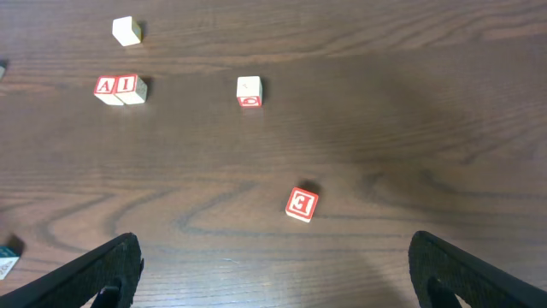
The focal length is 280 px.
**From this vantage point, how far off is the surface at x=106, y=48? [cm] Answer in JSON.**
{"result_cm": 45.6}

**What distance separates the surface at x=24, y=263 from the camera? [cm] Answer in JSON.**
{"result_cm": 35.2}

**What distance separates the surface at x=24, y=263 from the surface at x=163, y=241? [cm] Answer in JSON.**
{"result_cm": 18.5}

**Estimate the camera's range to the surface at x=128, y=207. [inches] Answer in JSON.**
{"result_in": 14.3}

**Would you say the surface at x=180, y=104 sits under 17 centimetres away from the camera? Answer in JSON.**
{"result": false}

